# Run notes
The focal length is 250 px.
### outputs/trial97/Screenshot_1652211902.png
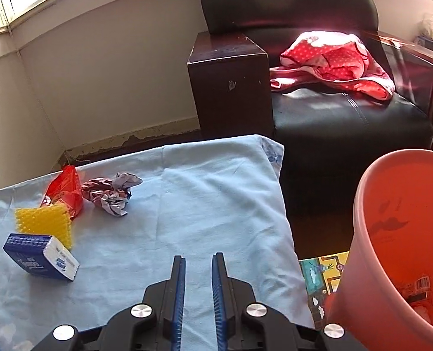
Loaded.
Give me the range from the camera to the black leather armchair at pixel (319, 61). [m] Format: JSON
{"result_m": 0.750}
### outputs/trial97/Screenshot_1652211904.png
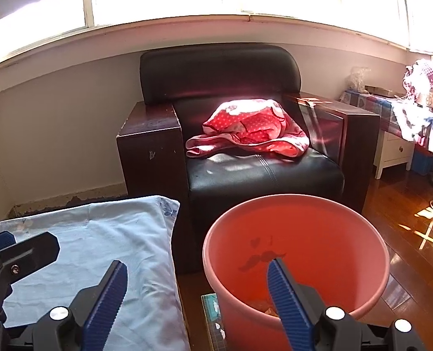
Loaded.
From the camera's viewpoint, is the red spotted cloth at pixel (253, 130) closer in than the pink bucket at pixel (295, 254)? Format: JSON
{"result": false}
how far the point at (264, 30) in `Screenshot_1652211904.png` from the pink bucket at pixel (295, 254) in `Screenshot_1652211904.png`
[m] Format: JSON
{"result_m": 1.283}
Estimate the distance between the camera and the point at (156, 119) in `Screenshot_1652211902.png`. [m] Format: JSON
{"result_m": 1.378}
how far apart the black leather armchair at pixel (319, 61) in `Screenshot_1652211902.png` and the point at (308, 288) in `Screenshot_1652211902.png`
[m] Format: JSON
{"result_m": 0.715}
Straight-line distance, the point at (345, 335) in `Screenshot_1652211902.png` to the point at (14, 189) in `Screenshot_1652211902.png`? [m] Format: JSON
{"result_m": 0.496}
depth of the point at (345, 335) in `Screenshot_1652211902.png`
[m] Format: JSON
{"result_m": 0.061}
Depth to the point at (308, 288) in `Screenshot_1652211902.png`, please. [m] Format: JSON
{"result_m": 0.363}
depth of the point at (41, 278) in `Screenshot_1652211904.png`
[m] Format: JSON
{"result_m": 0.278}
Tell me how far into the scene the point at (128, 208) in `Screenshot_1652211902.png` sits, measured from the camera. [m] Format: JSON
{"result_m": 0.287}
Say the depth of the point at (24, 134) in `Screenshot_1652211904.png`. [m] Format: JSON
{"result_m": 1.137}
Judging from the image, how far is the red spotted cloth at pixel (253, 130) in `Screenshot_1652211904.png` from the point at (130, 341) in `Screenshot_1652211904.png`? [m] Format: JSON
{"result_m": 0.897}
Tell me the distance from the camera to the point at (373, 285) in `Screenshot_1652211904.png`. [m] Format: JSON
{"result_m": 0.228}
